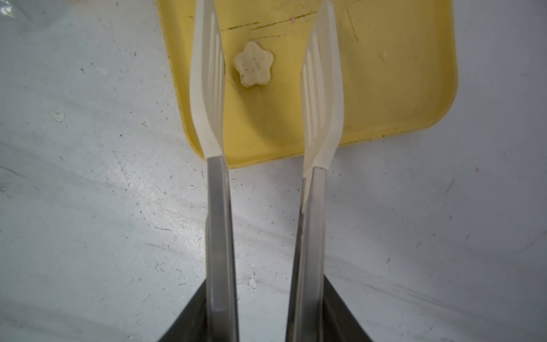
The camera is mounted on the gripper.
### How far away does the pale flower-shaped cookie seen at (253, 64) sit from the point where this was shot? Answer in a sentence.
The distance between the lens and the pale flower-shaped cookie seen at (253, 64) is 0.147 meters.

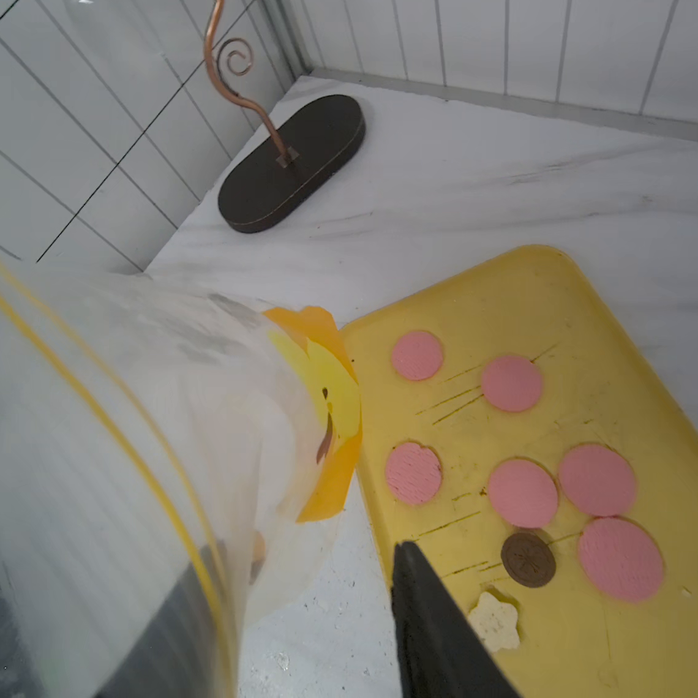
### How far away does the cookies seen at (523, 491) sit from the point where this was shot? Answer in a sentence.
The distance between the lens and the cookies seen at (523, 491) is 0.290 meters.

